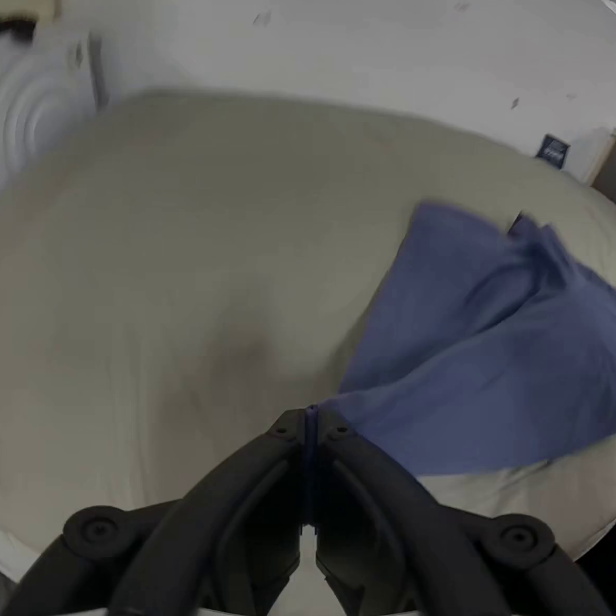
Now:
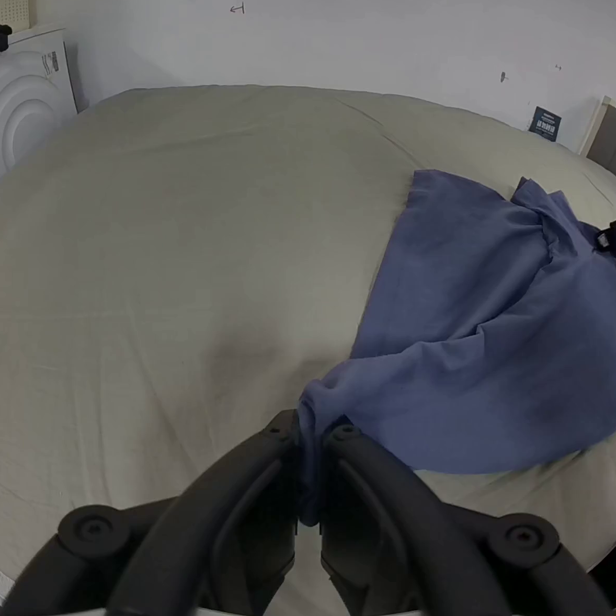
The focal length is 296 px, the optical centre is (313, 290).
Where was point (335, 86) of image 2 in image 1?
[352, 101]
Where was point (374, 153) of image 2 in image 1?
[382, 180]
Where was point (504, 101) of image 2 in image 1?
[514, 127]
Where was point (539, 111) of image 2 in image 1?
[548, 138]
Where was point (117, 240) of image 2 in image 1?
[146, 248]
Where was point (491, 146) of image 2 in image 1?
[495, 175]
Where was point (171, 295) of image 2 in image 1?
[196, 303]
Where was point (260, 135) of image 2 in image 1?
[278, 153]
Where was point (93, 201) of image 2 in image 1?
[121, 205]
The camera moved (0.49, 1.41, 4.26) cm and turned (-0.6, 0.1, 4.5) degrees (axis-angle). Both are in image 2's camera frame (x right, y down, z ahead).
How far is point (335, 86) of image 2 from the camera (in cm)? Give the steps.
Match in image 1: (352, 101)
Lens distortion: too large to triangulate
Depth ≈ 85.5 cm
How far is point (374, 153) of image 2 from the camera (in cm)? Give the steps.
Match in image 1: (382, 180)
Lens distortion: too large to triangulate
Depth ≈ 41.9 cm
